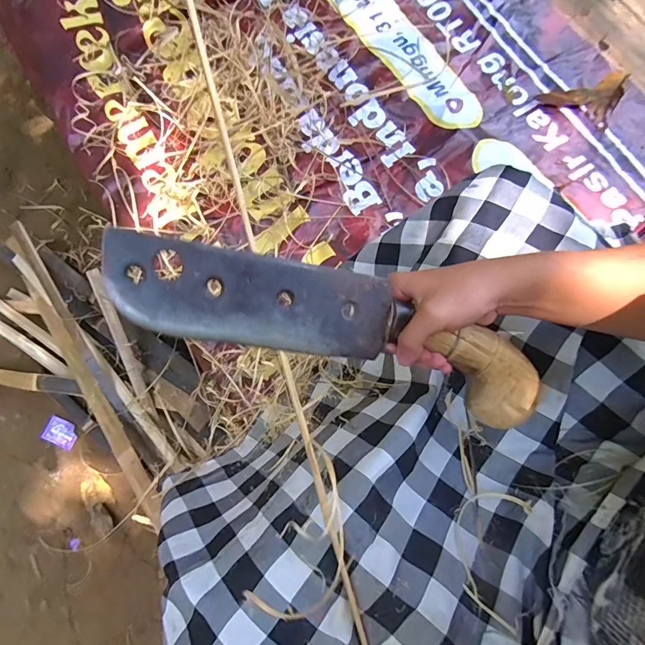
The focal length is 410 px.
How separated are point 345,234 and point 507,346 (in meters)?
0.356

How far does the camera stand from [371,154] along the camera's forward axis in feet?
2.216

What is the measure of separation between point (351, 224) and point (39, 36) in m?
0.660

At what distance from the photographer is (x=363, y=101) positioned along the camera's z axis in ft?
2.268

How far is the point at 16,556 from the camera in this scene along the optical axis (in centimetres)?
92.7

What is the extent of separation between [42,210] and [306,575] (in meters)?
1.202

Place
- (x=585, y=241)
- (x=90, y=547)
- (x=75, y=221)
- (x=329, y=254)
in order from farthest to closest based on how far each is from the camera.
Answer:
(x=75, y=221) → (x=90, y=547) → (x=329, y=254) → (x=585, y=241)

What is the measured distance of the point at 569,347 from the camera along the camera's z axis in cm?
39.9

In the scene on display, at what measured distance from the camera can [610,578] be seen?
0.306m

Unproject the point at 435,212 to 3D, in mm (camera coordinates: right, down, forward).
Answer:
(134, -131, 484)

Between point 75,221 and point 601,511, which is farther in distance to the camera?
point 75,221

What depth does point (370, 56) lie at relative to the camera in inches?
27.88

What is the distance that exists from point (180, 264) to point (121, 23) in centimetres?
71.1

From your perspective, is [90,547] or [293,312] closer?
[293,312]

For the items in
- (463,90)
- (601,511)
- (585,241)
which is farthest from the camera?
(463,90)

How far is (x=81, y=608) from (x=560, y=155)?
52.31 inches

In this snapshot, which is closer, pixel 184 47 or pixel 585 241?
pixel 585 241

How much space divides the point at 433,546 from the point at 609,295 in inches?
10.29

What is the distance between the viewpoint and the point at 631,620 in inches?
11.24

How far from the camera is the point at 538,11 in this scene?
760mm

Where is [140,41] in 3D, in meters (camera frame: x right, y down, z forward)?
(-0.316, -0.488, 0.707)

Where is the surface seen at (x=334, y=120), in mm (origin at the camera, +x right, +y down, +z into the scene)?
(21, -341, 688)

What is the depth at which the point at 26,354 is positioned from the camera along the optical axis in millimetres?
1009
